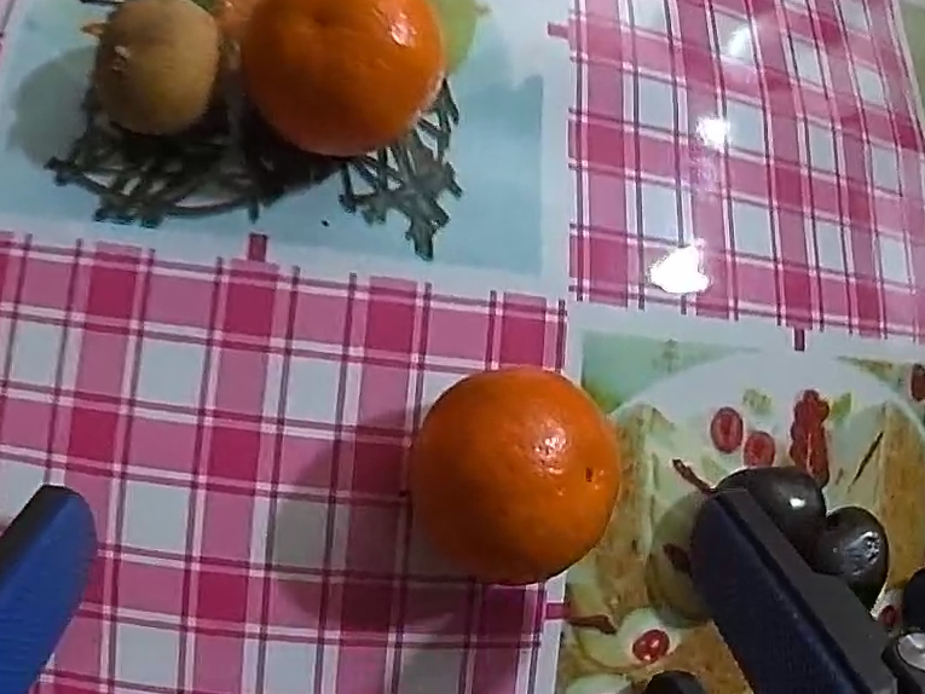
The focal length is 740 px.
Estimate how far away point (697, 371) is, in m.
0.148
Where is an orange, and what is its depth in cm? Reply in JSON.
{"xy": [513, 460], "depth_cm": 10.7}
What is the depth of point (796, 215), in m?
0.163
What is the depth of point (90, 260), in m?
0.131
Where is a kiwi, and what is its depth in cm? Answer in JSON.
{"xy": [157, 61], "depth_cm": 12.0}
